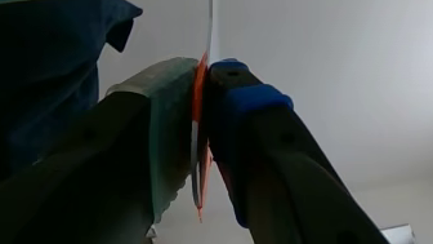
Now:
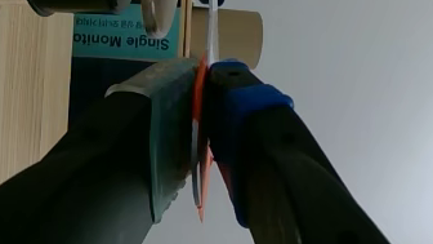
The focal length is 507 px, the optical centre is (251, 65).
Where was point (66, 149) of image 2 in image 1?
on the gripper
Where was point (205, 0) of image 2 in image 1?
out of view
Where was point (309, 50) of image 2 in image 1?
out of view
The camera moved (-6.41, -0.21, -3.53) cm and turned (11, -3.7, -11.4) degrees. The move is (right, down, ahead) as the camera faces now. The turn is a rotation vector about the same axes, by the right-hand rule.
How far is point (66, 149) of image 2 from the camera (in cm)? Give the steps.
In image 1: it moves with the camera, so can't triangulate
Depth ≈ 8.4 cm
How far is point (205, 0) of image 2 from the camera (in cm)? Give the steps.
In image 1: out of view, so can't triangulate
Depth ≈ 67.3 cm
